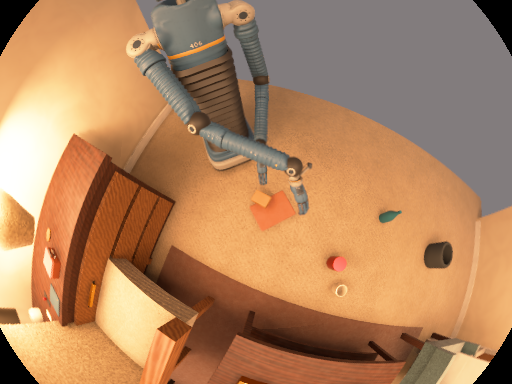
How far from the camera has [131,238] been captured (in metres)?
0.96

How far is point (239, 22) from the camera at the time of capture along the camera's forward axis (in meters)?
0.54

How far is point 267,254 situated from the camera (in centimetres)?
124.6

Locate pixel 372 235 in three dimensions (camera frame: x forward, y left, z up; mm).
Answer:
(1208, -977, -365)

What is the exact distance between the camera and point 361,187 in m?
1.34

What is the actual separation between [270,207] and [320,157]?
641 mm

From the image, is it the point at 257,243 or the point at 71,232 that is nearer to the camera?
the point at 71,232

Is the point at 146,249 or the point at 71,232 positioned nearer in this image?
the point at 71,232

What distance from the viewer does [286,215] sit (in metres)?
1.30

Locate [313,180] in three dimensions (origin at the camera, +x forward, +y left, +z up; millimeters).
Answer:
(1399, -479, 96)

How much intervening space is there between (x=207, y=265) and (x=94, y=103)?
5.552 ft

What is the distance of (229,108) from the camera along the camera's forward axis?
3.081ft

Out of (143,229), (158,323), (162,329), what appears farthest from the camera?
(143,229)

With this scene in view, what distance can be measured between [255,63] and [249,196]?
3.193 feet

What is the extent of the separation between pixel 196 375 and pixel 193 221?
1516 mm

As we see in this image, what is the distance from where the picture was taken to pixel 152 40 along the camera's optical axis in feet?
1.51

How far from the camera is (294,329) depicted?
1.03 meters

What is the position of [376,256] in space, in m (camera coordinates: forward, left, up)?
(1.149, -1.007, -0.539)

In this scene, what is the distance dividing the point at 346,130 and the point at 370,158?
37.4cm

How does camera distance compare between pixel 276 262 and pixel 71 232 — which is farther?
pixel 276 262

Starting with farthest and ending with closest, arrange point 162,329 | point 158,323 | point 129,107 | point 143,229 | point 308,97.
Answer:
point 308,97 > point 129,107 > point 143,229 > point 158,323 > point 162,329

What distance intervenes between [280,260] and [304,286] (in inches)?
11.06

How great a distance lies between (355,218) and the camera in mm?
1269
